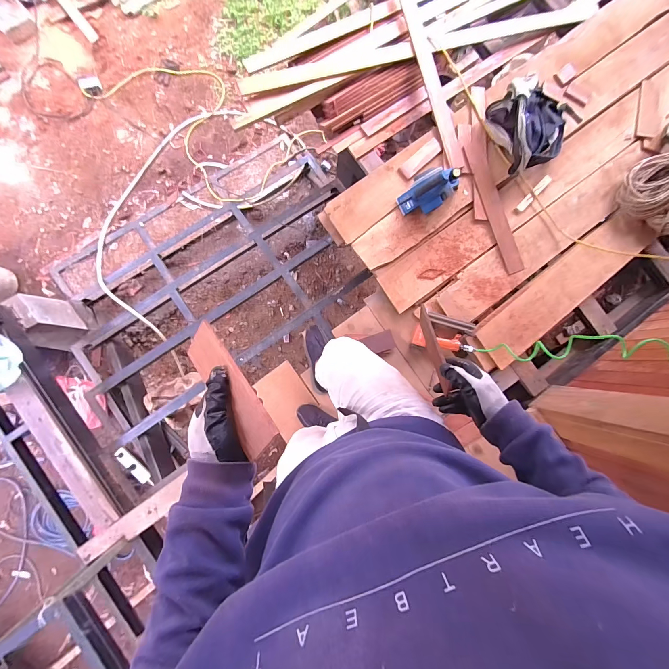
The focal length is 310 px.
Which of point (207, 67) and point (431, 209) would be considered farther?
point (207, 67)

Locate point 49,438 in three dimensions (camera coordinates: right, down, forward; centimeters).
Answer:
(-109.2, 39.8, 117.6)

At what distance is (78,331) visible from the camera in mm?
1635

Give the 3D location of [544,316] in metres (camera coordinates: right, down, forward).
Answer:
(0.872, -0.076, 1.277)

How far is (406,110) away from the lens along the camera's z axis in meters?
1.40

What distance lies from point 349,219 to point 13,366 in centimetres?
141.6

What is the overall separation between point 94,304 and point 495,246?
217.7 cm

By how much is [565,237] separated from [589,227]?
0.13 meters

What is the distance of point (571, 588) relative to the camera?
6.37 inches

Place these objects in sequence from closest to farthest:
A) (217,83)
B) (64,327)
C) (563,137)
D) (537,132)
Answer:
(537,132), (563,137), (64,327), (217,83)

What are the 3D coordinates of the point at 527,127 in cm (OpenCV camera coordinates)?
(76.8, -82.2, 122.3)

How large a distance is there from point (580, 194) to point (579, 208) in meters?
0.07

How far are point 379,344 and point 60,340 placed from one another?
5.270 ft

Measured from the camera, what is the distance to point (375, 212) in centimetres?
129.0

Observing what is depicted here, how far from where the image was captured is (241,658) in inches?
7.06

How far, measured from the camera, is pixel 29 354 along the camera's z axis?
51.60 inches

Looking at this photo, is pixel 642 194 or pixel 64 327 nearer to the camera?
pixel 642 194

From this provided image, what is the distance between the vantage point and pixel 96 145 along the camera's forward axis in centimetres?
193.2

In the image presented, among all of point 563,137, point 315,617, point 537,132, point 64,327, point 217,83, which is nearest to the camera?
point 315,617

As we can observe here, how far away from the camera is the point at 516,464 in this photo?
0.42 m

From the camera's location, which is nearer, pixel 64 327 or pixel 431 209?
pixel 431 209

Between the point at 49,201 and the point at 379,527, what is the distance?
8.594ft

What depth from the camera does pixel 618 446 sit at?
90.1 centimetres
